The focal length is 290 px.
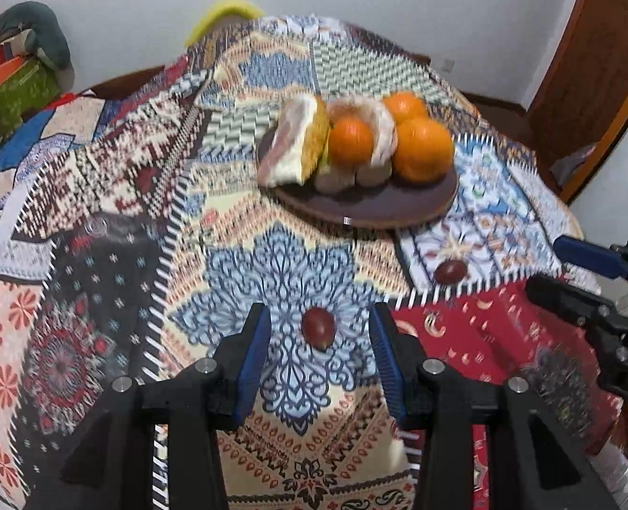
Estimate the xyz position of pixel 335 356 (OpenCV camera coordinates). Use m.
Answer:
(0.012, 0.060, 0.164)

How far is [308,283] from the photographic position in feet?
0.64

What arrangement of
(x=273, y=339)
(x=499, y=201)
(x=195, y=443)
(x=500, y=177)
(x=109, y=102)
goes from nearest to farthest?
(x=195, y=443) < (x=273, y=339) < (x=499, y=201) < (x=500, y=177) < (x=109, y=102)

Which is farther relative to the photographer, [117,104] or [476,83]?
[476,83]

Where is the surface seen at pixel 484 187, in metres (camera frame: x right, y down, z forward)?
(0.179, -0.068, 0.262)

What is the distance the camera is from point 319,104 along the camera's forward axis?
227 millimetres

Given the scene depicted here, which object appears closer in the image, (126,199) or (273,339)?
(273,339)

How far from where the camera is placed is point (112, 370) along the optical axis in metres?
0.13

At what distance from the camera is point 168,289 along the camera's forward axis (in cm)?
17.6

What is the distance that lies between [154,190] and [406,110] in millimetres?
240

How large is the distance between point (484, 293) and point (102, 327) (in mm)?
267

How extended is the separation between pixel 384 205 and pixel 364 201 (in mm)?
18

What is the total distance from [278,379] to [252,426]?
3.2cm

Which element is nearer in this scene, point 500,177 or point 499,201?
point 499,201

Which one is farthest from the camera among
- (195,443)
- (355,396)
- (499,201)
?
(499,201)

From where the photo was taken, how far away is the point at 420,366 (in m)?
0.08

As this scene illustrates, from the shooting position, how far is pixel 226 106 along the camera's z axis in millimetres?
329

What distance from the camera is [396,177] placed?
259 millimetres

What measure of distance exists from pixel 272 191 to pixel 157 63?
1.41m

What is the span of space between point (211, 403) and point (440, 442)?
2.30 inches

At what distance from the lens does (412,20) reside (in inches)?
43.06

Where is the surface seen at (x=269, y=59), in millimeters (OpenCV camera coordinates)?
(-77, -323, 403)

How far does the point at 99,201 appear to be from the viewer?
7.39 inches
